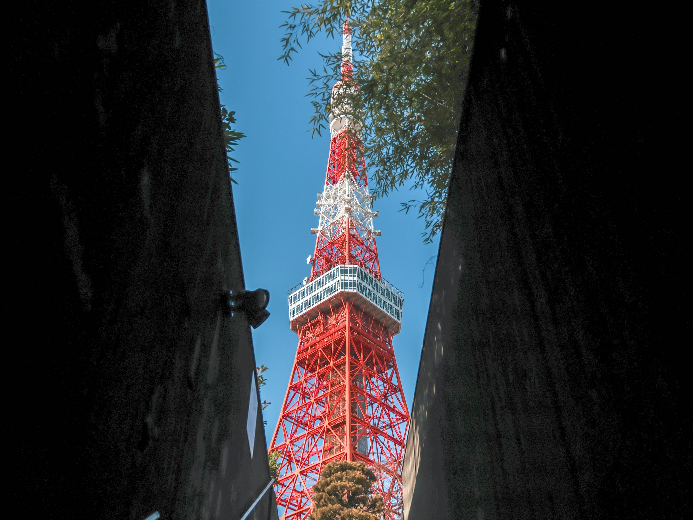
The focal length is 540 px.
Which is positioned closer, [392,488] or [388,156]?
[388,156]

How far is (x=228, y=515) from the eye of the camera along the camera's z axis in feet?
10.4

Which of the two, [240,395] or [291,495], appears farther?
[291,495]

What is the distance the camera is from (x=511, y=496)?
2163 millimetres

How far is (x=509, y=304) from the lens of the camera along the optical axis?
6.78ft

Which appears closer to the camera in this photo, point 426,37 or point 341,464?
point 426,37

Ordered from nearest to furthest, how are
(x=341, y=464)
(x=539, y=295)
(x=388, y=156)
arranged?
(x=539, y=295), (x=388, y=156), (x=341, y=464)

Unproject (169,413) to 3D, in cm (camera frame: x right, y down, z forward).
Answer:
(-63, 55, 196)

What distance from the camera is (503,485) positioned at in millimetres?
2282

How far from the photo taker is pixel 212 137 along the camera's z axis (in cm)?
229

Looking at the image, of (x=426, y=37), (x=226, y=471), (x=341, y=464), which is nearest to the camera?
(x=226, y=471)

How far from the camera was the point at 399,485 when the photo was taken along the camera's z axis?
20.6m

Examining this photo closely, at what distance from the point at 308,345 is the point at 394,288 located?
5.87m

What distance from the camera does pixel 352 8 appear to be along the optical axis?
5787 mm

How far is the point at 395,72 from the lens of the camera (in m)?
5.83

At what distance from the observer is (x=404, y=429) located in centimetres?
2474

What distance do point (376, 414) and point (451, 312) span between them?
21.3 m

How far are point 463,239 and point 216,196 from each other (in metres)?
1.25

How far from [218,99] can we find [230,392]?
162 cm

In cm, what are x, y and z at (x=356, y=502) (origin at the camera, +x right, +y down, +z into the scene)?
(31, 721, 1629)

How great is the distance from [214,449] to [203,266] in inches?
39.1

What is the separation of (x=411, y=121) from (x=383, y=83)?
0.59 meters

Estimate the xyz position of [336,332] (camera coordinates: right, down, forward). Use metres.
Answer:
(-0.46, 3.50, 26.16)
